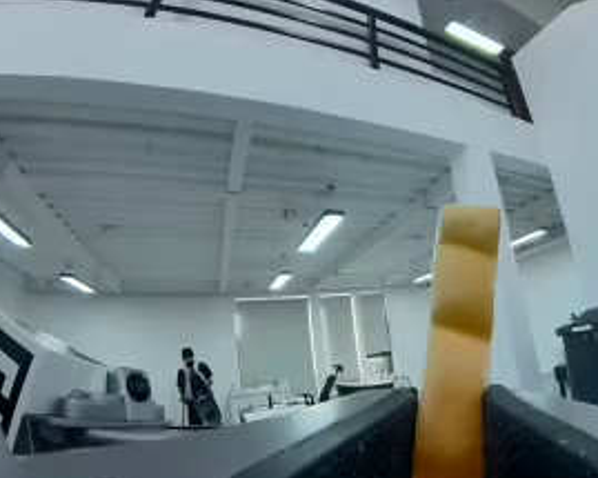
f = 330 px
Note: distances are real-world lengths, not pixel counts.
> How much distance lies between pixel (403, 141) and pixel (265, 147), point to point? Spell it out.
one hundred three centimetres
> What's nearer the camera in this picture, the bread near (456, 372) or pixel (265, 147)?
the bread near (456, 372)
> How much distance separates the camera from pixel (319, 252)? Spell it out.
four hundred ninety-eight centimetres
